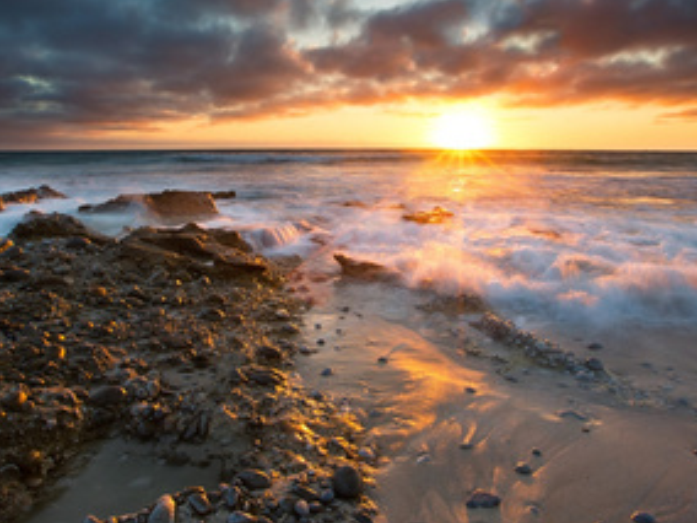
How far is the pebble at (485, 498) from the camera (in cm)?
273.7
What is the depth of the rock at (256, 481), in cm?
268.1
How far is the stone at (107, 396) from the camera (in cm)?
336.3
